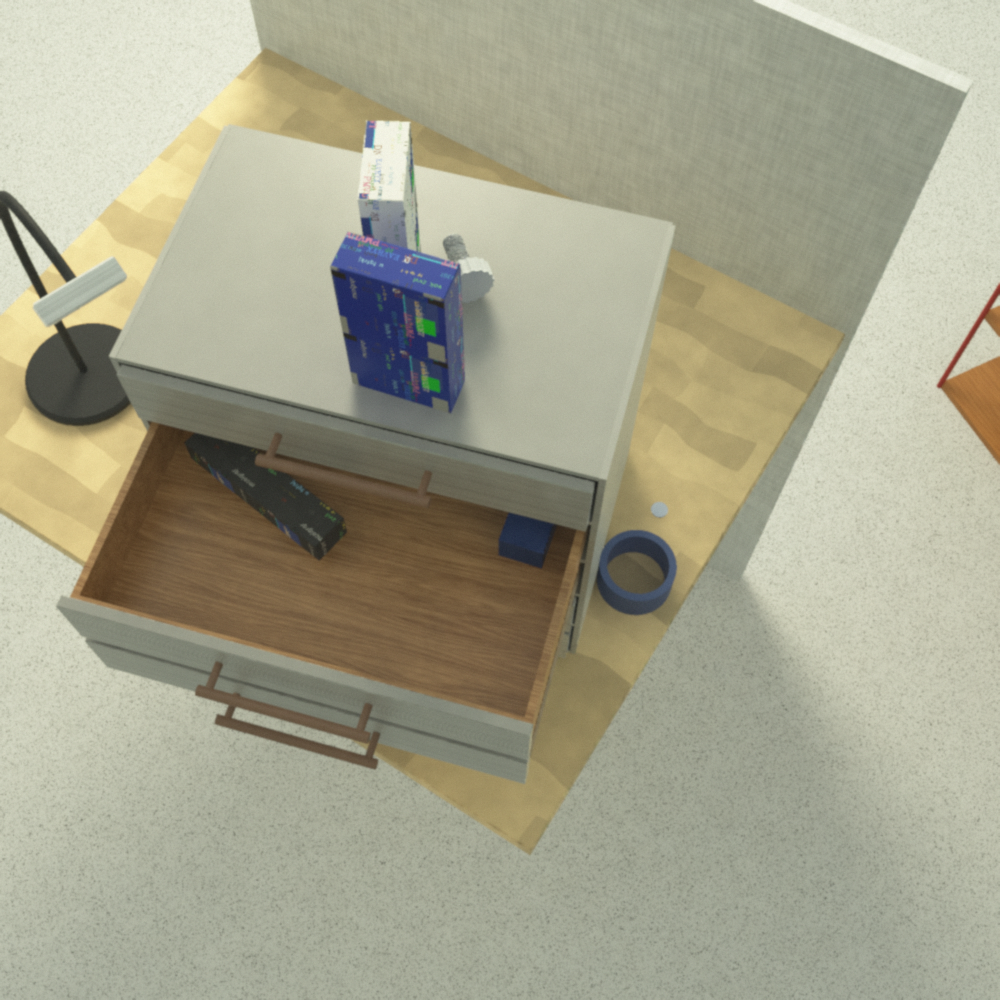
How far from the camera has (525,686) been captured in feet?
3.873

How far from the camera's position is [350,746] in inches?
91.88

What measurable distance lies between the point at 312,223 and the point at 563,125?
606 mm

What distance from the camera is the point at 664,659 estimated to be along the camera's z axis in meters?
2.414

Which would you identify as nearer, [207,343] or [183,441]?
[207,343]

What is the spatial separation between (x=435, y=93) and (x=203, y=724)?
1.260 meters

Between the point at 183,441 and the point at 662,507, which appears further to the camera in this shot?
the point at 662,507

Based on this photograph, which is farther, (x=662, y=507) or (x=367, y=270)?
(x=662, y=507)

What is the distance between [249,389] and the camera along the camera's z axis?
111.8 centimetres

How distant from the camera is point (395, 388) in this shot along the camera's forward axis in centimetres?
110.1

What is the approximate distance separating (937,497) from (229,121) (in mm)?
1611

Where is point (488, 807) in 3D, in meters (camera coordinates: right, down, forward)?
(-0.013, 0.353, 1.410)

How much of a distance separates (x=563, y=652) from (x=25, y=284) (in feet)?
6.231

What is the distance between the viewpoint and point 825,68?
136.7cm

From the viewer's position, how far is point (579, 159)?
172.5 cm

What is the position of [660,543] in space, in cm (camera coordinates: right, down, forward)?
(19.7, 5.3, 150.6)

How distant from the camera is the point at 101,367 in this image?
1650mm
